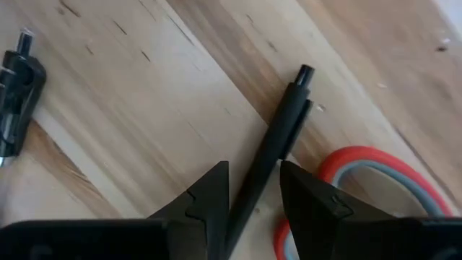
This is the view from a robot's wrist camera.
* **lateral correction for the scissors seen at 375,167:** Right.
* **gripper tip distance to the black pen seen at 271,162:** 0.3 in.
